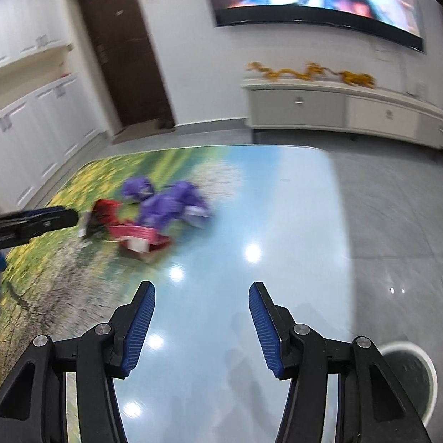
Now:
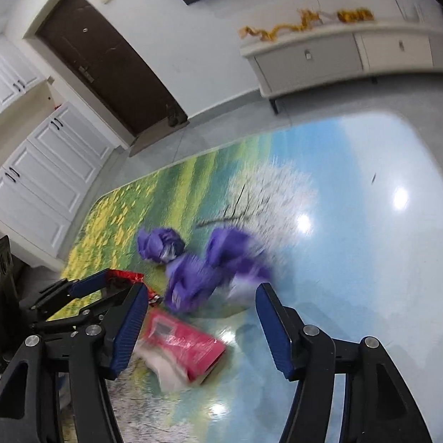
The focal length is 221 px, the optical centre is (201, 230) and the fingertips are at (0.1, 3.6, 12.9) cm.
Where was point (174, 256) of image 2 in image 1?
[150, 193]
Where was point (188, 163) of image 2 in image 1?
[170, 151]
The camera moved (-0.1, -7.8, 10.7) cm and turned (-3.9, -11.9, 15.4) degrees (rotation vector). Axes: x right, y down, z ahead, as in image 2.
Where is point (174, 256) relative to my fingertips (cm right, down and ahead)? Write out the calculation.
Match in image 1: (150, 193)
Lens distortion: small
Corrected for the turn = (150, 193) rotated by (3.9, 11.9, -15.4) degrees = (186, 187)
Disparity in y = 187 - 256 = -69 px
Pixels from centre = 187 - 230 = -43 px
Depth = (focal length × move down - pixels from centre × move ahead) / disparity = (221 × (-7.8) - (-43) × 10.7) / (-69) = (-1723.8 - (-460.1)) / (-69) = -1263.7 / (-69) = 18.3 cm
Right of the camera = (x - centre x) × depth / focal length = (174 - 201) × 18.3 / 221 = -2.2 cm
Down from the camera = (y - centre y) × depth / focal length = (256 - 230) × 18.3 / 221 = 2.2 cm
Offset = (right, down, depth) - fingertips = (-2.2, 2.2, 18.3) - (0.1, 3.6, 12.9) = (-2.3, -1.4, 5.4) cm
If I closed now, would that point be between the fingertips? no
